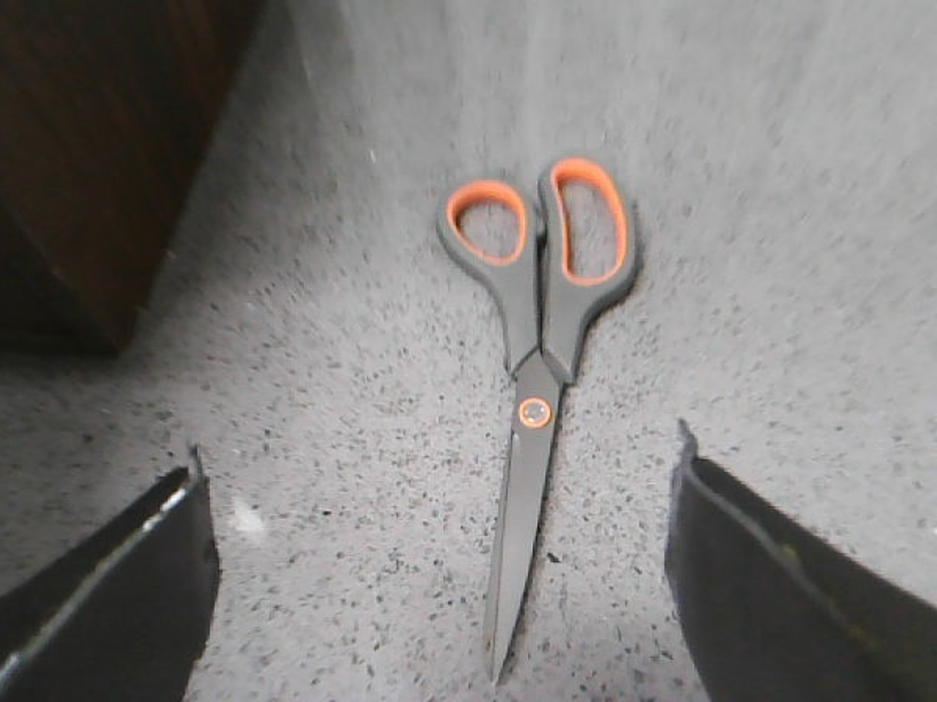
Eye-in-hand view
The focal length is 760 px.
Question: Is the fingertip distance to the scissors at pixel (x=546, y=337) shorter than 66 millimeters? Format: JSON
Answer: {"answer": false}

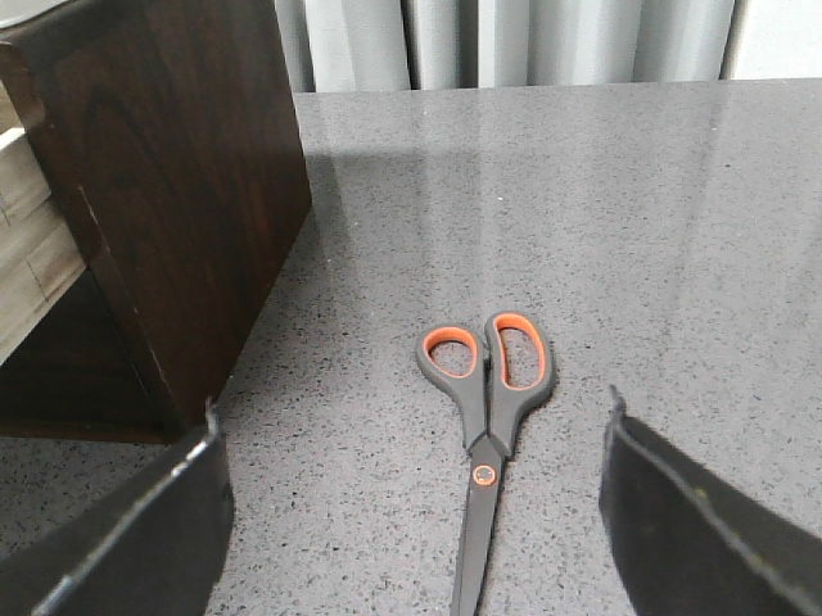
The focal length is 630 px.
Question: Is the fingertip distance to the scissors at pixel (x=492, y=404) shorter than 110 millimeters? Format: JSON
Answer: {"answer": false}

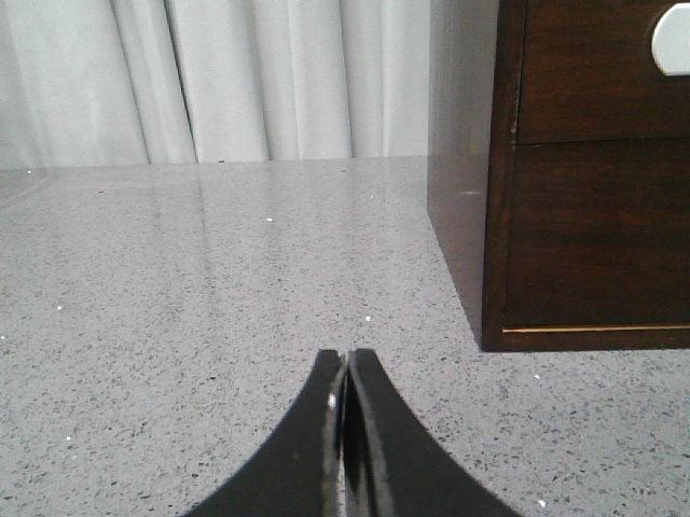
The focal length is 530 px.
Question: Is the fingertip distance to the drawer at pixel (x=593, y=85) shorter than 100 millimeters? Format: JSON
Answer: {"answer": false}

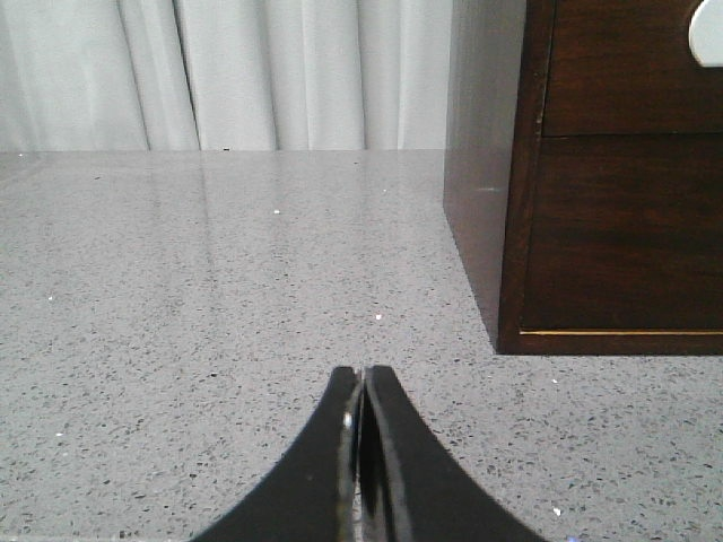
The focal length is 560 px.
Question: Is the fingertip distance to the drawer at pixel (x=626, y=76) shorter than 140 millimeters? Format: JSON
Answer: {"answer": false}

